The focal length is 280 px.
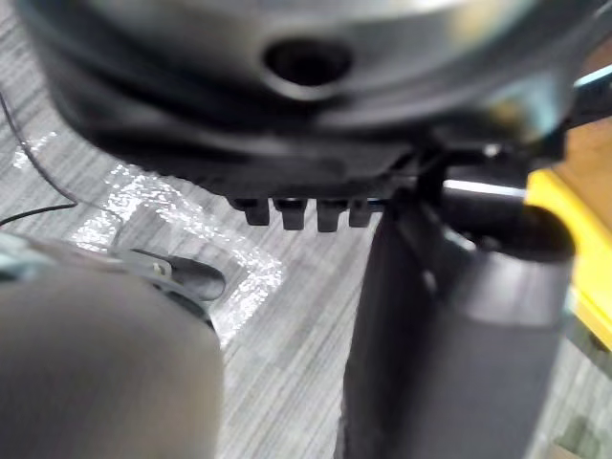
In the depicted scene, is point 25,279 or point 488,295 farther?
point 25,279

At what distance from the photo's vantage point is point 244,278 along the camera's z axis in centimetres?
61.1

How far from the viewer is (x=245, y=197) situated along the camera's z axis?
0.09 metres

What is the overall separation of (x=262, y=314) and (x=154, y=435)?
0.50 m

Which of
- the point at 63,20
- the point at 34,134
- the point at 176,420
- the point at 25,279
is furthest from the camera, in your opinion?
the point at 34,134

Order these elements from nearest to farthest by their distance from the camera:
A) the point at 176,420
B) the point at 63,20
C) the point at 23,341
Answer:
the point at 63,20
the point at 23,341
the point at 176,420

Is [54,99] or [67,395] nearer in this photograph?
[54,99]

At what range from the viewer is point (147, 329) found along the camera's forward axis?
0.579 feet

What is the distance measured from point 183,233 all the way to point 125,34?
23.13 inches

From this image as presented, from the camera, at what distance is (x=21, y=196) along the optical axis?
0.51 m

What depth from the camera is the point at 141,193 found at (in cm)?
55.5

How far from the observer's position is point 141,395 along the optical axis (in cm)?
14.0

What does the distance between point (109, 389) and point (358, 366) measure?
119 millimetres

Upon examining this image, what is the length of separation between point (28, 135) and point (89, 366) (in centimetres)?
64.8

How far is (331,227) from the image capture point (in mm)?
145

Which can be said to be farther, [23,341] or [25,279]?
[25,279]

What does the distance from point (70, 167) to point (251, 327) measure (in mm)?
466

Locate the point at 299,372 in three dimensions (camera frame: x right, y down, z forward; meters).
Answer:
(-0.044, 0.299, 0.669)

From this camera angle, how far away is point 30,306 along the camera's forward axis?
11.8 centimetres

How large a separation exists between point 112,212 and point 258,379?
45.2cm

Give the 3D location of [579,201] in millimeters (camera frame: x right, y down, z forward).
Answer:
(613, -103, 668)

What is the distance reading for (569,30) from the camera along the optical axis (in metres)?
0.04

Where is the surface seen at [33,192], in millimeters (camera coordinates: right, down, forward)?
(-524, -96, 519)
